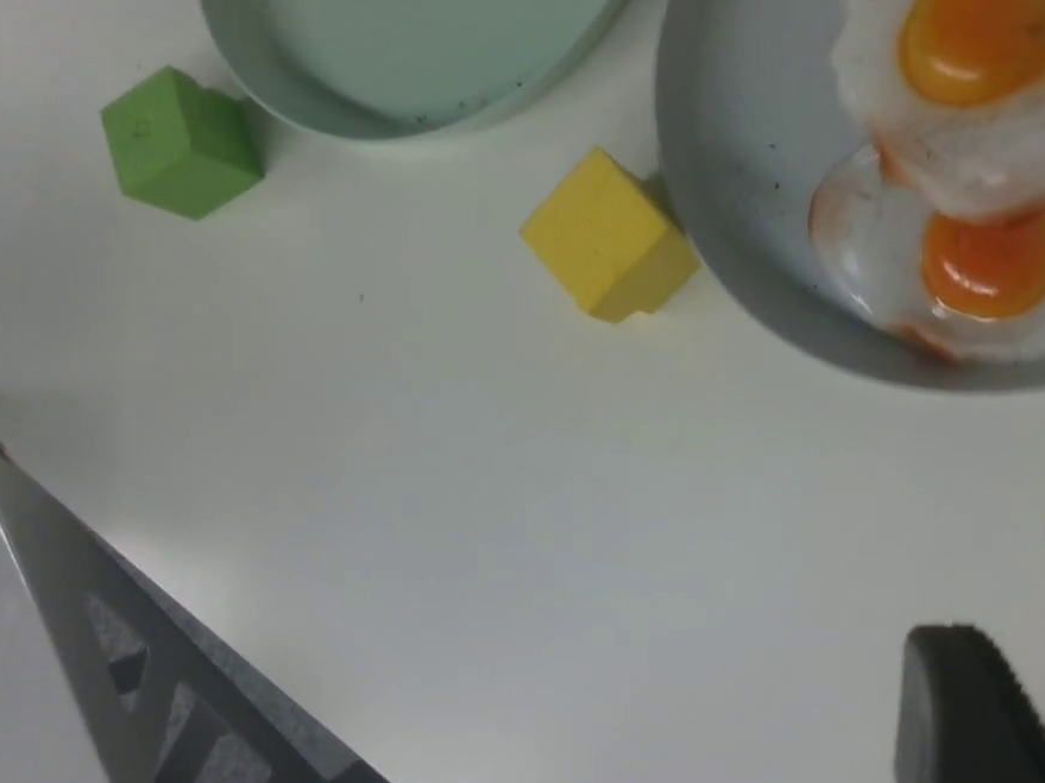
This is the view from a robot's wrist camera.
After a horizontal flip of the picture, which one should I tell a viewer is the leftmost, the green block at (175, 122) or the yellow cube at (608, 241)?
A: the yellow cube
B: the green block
A

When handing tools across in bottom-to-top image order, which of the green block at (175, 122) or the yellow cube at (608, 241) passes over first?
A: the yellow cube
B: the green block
A

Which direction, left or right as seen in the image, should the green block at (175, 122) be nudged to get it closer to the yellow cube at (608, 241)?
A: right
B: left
A

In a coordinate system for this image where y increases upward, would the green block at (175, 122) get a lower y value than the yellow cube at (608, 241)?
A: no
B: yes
A

